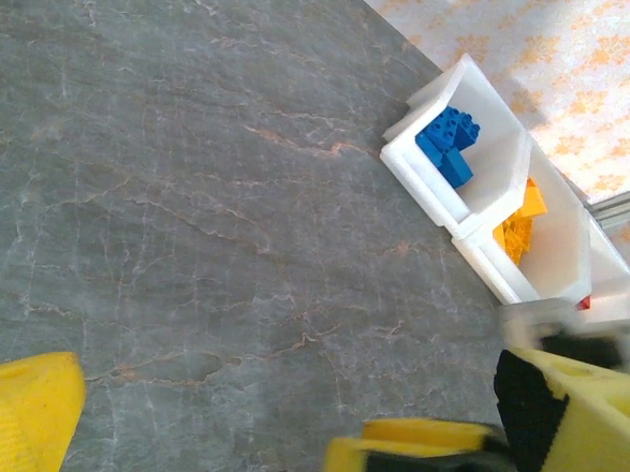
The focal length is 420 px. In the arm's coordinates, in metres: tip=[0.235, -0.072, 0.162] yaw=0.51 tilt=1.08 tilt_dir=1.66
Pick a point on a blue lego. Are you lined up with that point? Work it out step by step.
Blue lego: at (454, 168)
Spot straight below the gripper: (96, 405)
Offset right in the image ≈ 0.311 m
Offset up in the image ≈ 0.239 m
Image right, in the arm's axes = (cos(yaw), sin(yaw)) = (cos(0.51), sin(0.51)) = (0.873, 0.488)
Image up, in the arm's axes = (-sin(yaw), cos(yaw)) = (-0.488, 0.873)
Move = offset right × image right + offset up × image up = 0.311 × (0.873, 0.488) + 0.239 × (-0.488, 0.873) = (0.155, 0.360) m
New position = tip + move = (0.235, -0.072) + (0.155, 0.360) = (0.390, 0.288) m
Length of the move = √(0.155² + 0.360²) = 0.392 m
Lined up (within 0.02 m)? 0.392 ≥ 0.02, so no
